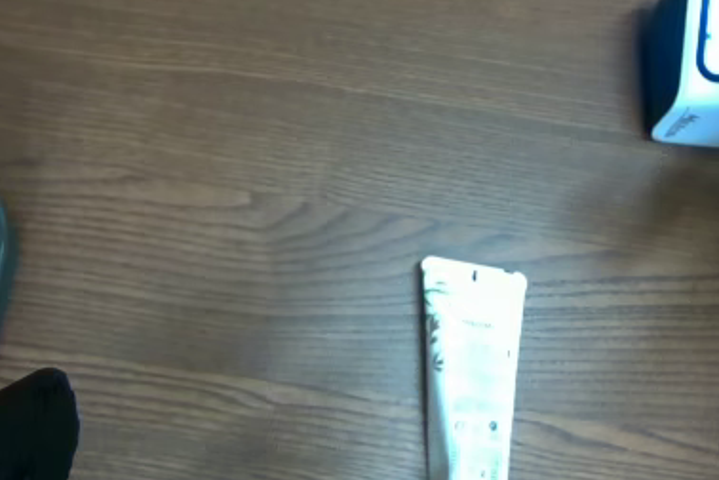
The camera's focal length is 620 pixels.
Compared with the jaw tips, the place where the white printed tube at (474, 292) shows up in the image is higher.
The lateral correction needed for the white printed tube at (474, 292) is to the right.
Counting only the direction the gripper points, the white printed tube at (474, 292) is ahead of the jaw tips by 274 mm.
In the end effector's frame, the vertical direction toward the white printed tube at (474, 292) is down.
